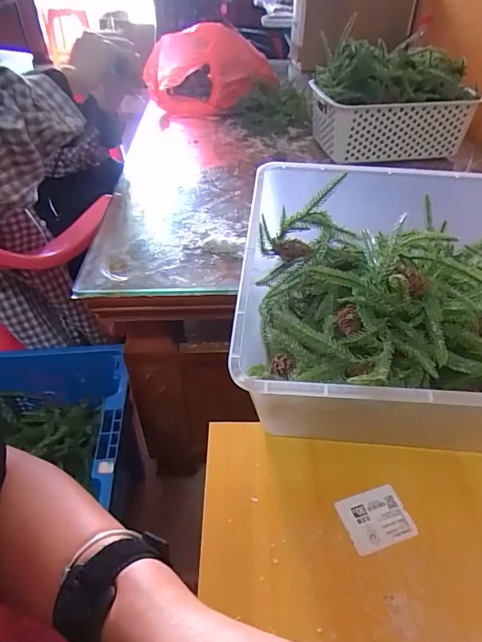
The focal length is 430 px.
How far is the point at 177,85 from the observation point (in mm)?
1346

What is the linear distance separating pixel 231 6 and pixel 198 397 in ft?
7.225

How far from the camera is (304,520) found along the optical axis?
1.239 ft

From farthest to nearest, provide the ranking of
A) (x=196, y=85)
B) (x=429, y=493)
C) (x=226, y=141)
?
(x=196, y=85) → (x=226, y=141) → (x=429, y=493)

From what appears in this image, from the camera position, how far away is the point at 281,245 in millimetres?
438

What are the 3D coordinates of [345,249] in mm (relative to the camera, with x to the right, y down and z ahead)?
(109, -74, 449)

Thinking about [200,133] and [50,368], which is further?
[200,133]

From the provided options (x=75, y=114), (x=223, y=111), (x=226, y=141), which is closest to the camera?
(x=75, y=114)

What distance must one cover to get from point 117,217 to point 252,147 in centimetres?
39.6

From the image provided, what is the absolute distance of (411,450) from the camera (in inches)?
16.78

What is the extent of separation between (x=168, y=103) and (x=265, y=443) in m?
1.083

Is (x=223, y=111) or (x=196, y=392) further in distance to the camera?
(x=223, y=111)

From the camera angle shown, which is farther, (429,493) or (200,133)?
(200,133)

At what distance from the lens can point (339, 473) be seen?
411 millimetres

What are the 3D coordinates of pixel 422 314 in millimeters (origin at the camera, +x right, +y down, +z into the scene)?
(161, -5, 382)

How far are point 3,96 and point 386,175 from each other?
1.416 feet

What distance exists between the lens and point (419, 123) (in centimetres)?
85.0

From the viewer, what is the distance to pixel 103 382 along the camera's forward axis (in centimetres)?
87.6

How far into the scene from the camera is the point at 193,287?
0.584 meters

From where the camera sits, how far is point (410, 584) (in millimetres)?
336

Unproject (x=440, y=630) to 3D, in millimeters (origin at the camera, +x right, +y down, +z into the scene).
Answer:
(148, 230, 313)

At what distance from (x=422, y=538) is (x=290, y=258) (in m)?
0.286

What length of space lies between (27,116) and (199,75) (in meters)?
0.939
